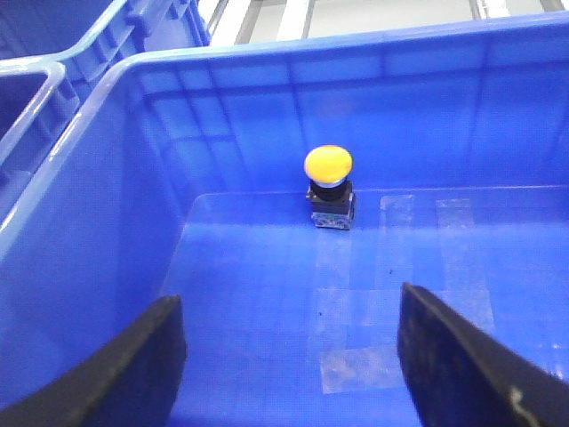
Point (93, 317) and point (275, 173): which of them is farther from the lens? point (275, 173)
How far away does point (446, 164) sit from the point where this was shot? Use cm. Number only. 38.8
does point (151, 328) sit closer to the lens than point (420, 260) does Yes
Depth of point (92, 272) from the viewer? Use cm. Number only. 31.0
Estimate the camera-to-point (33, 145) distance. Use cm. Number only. 33.3
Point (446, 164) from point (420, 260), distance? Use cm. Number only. 8.8
